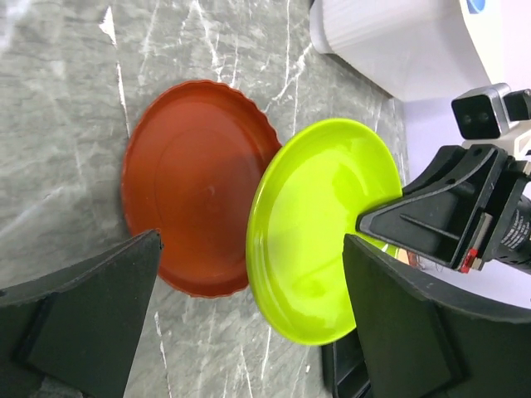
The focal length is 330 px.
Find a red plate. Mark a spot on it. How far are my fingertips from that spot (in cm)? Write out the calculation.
Where the fingertips would meet: pixel (251, 239), depth ~ 14.9 cm
Red plate: pixel (202, 148), depth ~ 27.2 cm
Ahead = object depth - fingertip depth = 27.2 - 14.9 = 12.3 cm
Right of the fingertips ~ -4.6 cm
Down from the fingertips ~ -6.1 cm
Total distance = sqrt(ahead**2 + right**2 + down**2) = sqrt(12.3**2 + (-4.6)**2 + (-6.1)**2) = 14.5 cm
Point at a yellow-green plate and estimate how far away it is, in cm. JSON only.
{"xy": [334, 170], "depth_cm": 23.0}
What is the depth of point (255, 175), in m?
0.319
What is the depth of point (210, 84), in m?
0.261
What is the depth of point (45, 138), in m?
0.188
